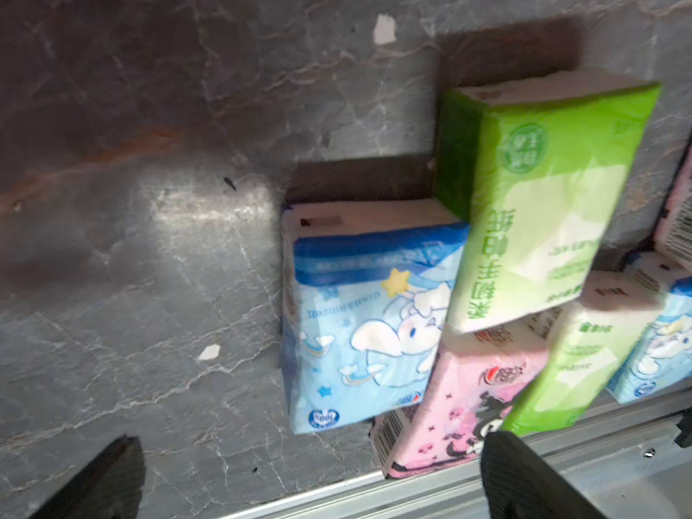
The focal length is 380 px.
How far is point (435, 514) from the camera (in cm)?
26.3
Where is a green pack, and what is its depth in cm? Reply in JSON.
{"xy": [538, 140], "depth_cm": 9.9}
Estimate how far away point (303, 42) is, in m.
0.099
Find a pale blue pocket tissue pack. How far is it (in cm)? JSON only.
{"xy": [372, 258], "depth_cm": 10.6}
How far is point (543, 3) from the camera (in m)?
0.110
